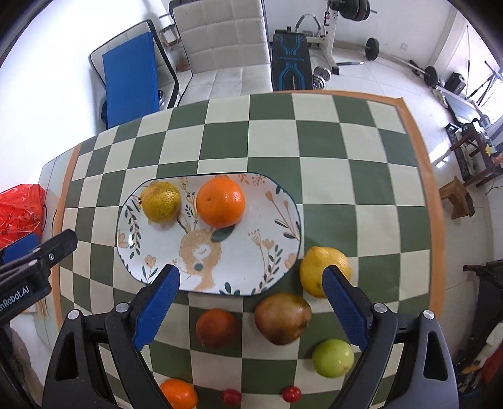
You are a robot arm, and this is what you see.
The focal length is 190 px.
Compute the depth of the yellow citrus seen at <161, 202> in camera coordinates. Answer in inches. Somewhere near 8.9 in.
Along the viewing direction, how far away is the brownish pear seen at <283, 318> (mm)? It's about 181 mm away.
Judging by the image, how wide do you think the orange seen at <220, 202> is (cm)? Around 6.0 cm, I'd say.
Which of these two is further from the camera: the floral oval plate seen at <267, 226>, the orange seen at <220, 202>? My answer is the floral oval plate.
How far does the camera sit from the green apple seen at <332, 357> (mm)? Its depth is about 170 mm.
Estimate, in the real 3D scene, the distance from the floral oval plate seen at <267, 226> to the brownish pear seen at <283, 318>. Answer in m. That's roughly 0.118 m.
